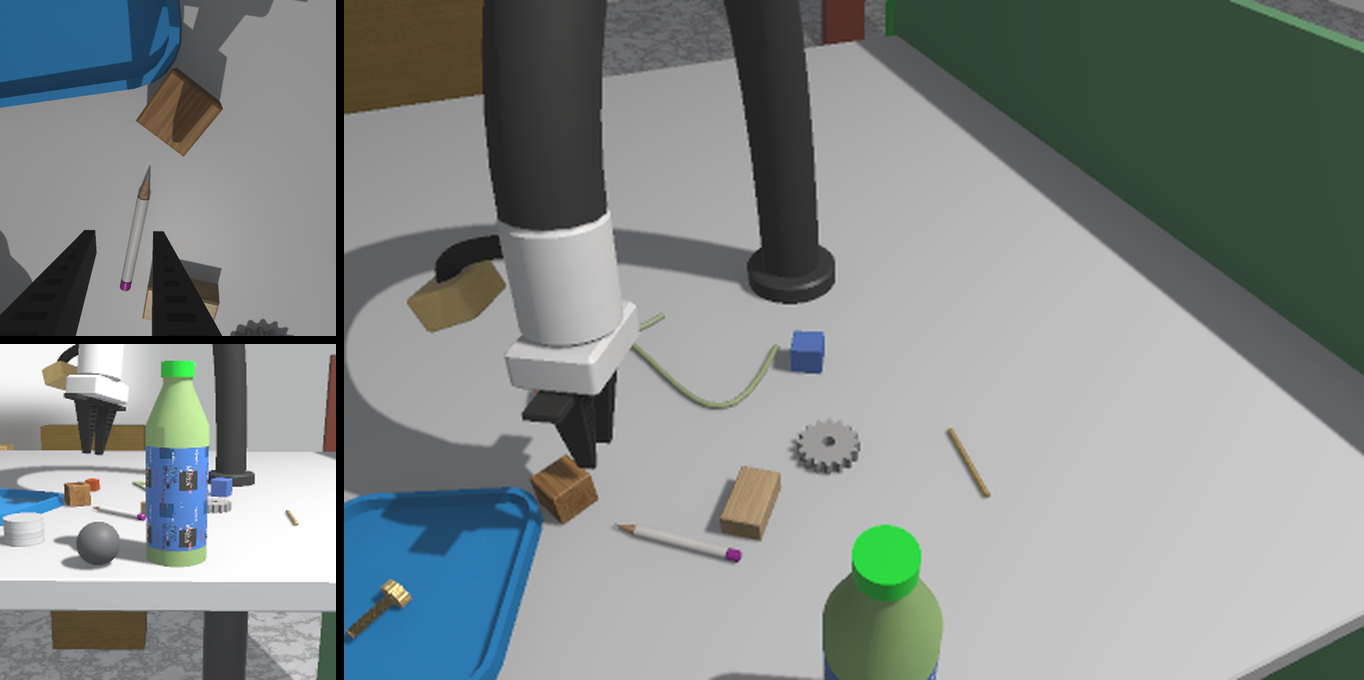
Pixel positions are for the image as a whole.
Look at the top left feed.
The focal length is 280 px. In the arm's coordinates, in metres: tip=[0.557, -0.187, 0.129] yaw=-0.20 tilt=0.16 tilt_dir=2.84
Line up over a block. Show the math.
Block: at (180, 111)
Going straight down, the gripper lands at: (155, 172)
Error right in the image ≈ 0.015 m
Error up in the image ≈ 0.045 m
Image right, in the arm's axes = (cos(yaw), sin(yaw)) = (cos(-0.20), sin(-0.20)) = (0.980, -0.199)
Image up, in the arm's axes = (-sin(yaw), cos(yaw)) = (0.199, 0.980)
Move = error right × image right + error up × image up = 0.015 × (0.980, -0.199) + 0.045 × (0.199, 0.980) = (0.024, 0.041) m
Target = tip + move = (0.557, -0.187) + (0.024, 0.041) = (0.581, -0.146) m
Distance to move = √(0.024² + 0.041²) = 0.048 m
Lined up before moving (within 0.02 m)? 0.048 ≥ 0.02, so no
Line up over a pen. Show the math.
Pen: at (135, 236)
Going straight down, the gripper lands at: (155, 172)
Error right in the image ≈ -0.011 m
Error up in the image ≈ -0.044 m
Image right, in the arm's axes = (cos(yaw), sin(yaw)) = (cos(-0.20), sin(-0.20)) = (0.980, -0.199)
Image up, in the arm's axes = (-sin(yaw), cos(yaw)) = (0.199, 0.980)
Move = error right × image right + error up × image up = -0.011 × (0.980, -0.199) + (-0.044) × (0.199, 0.980) = (-0.020, -0.041) m
Target = tip + move = (0.557, -0.187) + (-0.020, -0.041) = (0.537, -0.228) m
Distance to move = √((-0.020)² + (-0.041)²) = 0.046 m
Lined up before moving (within 0.02 m)? 0.046 ≥ 0.02, so no
